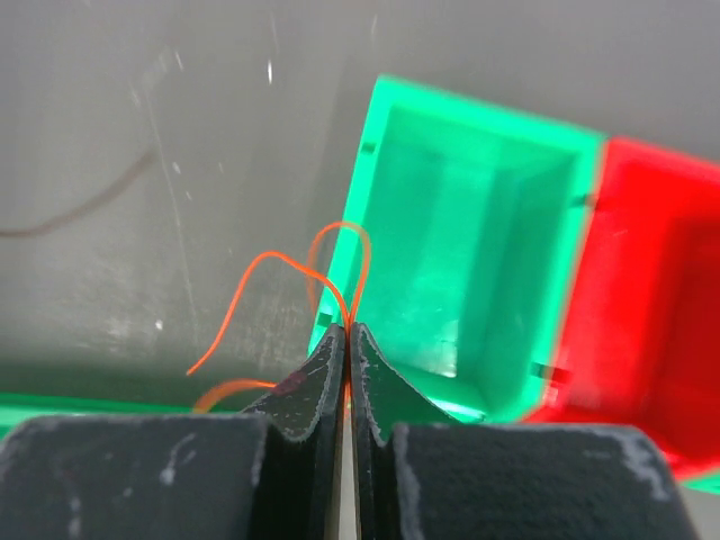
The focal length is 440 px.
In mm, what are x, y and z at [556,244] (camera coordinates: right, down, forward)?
(102, -15, 229)

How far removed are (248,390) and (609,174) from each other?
0.838 feet

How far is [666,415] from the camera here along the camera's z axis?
0.926 ft

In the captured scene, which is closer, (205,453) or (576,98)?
(205,453)

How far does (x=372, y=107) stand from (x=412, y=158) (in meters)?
0.080

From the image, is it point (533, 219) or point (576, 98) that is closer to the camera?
point (533, 219)

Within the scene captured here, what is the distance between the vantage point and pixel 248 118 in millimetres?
300

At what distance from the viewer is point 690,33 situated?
12.09 inches

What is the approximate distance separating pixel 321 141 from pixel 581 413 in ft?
0.846

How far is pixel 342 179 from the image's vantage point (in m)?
0.302

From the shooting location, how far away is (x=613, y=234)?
30.3 centimetres

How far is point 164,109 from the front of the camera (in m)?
0.299

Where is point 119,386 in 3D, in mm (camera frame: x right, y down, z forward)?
(-165, 77, 300)

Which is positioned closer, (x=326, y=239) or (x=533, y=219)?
(x=533, y=219)

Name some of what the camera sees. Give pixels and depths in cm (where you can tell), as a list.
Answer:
- empty green bin (473,259): 30.2 cm
- orange cable (303,268)

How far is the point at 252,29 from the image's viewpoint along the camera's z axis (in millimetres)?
300

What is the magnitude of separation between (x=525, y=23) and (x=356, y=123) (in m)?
0.138

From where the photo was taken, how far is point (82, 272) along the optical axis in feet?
0.980
